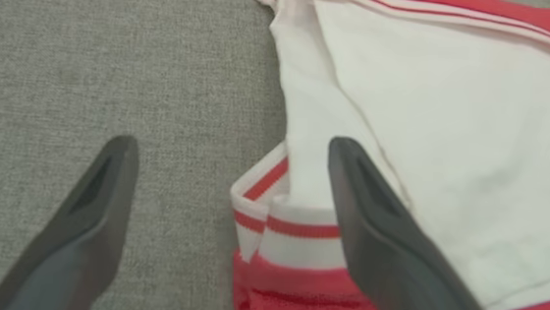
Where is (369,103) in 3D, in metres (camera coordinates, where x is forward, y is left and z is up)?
(0.172, -0.032, 0.018)

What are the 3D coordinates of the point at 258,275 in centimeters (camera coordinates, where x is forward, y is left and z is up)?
(13.1, 0.5, -3.2)

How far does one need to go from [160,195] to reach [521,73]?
146 mm

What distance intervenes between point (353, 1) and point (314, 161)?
7.8 cm

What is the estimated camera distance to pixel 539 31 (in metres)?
0.206

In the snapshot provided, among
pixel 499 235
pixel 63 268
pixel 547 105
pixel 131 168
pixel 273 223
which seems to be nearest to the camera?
pixel 63 268

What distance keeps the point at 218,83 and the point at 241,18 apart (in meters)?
0.042

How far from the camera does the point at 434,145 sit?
170 millimetres

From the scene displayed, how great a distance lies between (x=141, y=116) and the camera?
16.5 cm

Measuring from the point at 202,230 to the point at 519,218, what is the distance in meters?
0.103

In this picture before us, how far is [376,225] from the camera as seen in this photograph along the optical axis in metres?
0.083

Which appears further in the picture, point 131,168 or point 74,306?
point 131,168

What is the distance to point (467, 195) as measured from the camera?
0.540 ft

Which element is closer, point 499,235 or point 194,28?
point 499,235

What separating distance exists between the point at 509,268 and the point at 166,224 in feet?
0.345

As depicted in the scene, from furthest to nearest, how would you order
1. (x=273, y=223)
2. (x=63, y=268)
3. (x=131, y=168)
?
(x=273, y=223) > (x=131, y=168) > (x=63, y=268)

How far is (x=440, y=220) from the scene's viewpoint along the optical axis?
0.513 ft

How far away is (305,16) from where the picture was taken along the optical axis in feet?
0.633

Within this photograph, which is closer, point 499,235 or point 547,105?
point 499,235

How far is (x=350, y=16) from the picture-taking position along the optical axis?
0.619 feet

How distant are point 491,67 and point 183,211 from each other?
13.1cm

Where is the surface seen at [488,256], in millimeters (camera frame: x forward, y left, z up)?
(157, -65, -31)

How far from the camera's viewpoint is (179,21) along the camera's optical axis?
0.198m
